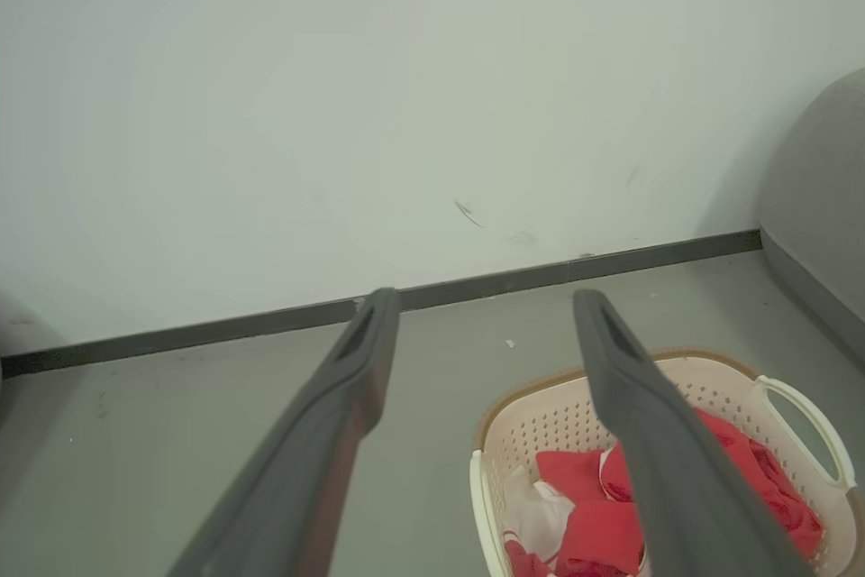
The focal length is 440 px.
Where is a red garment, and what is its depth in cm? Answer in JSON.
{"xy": [569, 470], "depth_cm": 44.1}
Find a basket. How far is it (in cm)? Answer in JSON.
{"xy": [541, 420], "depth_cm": 44.4}
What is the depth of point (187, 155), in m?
0.543
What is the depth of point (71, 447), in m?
0.546
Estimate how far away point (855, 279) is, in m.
0.491
